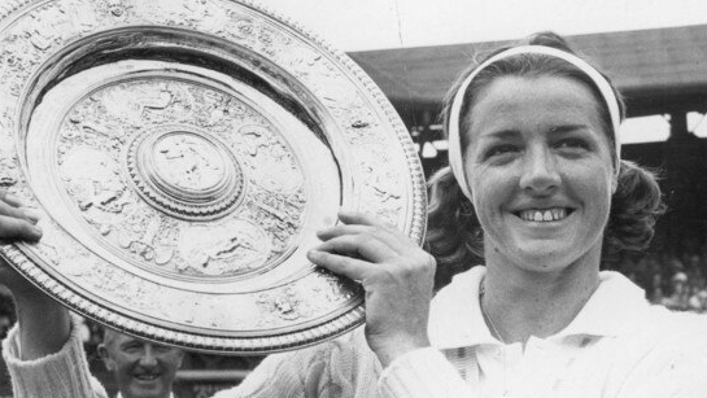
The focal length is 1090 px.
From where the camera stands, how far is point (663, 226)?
14.7 m

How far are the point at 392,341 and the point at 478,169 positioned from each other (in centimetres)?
34

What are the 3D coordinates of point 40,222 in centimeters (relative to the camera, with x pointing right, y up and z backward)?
(-44, -3, -154)

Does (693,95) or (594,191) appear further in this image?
(693,95)

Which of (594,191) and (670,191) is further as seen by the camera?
(670,191)

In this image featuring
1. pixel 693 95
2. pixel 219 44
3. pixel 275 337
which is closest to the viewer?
pixel 275 337

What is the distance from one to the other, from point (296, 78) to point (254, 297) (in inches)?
19.4

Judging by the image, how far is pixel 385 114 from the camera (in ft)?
6.40

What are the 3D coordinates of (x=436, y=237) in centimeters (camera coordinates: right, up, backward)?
(16, -8, -212)

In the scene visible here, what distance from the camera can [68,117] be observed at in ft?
5.77

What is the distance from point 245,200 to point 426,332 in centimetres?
40

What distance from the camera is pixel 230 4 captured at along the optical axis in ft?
6.50

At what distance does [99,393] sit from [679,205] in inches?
504

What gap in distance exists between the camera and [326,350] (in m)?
1.92

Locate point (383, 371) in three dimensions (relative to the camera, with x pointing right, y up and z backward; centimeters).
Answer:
(4, -26, -161)

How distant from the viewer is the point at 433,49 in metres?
9.03

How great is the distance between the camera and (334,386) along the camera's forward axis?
6.23ft

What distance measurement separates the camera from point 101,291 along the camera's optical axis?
4.97 feet

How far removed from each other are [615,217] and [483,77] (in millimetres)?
447

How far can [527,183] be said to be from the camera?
169 cm

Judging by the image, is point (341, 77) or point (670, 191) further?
point (670, 191)

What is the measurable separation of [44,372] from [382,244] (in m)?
0.55

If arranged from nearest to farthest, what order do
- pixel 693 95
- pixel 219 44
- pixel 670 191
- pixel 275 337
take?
pixel 275 337 → pixel 219 44 → pixel 693 95 → pixel 670 191
